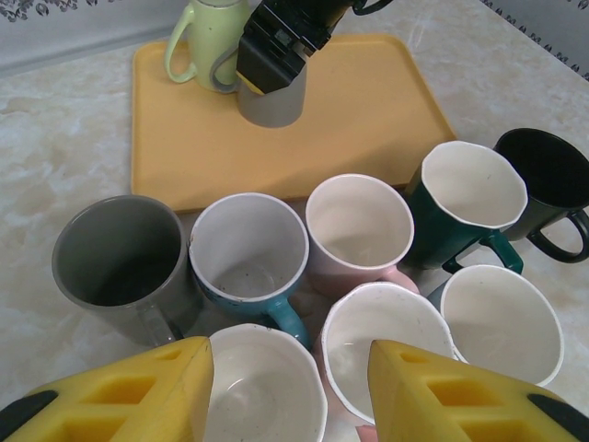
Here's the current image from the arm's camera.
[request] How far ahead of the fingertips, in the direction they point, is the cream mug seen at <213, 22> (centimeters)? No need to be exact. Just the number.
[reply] 37
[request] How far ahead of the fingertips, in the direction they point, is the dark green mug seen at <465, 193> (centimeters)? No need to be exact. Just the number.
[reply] 24
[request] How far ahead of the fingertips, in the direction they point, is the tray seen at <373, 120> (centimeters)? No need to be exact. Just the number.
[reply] 40
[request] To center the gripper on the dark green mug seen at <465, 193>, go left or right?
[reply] right
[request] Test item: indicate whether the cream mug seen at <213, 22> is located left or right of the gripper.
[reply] left
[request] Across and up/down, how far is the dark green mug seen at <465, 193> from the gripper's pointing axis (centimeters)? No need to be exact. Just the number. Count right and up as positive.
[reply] 16, -5
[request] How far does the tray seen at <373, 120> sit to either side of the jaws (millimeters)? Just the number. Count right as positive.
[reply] 104
